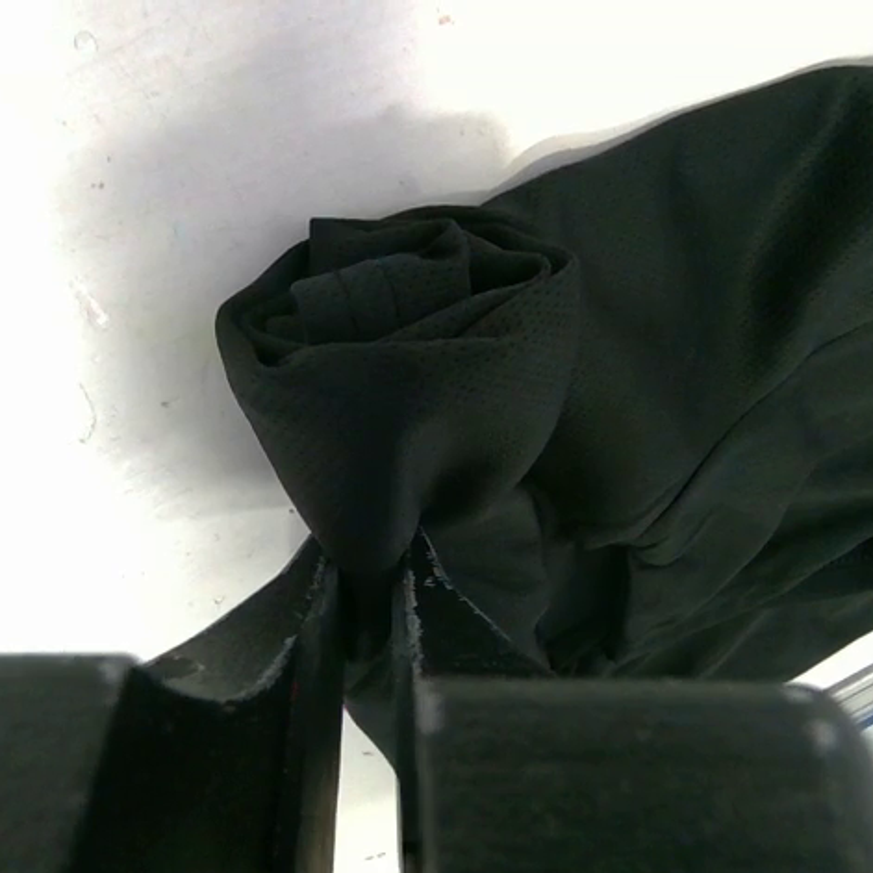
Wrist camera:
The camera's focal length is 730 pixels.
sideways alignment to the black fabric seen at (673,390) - 6.8 centimetres to the right
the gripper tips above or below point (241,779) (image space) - above
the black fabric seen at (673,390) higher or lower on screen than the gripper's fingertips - higher
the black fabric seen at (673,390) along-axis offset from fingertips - 3.7 centimetres
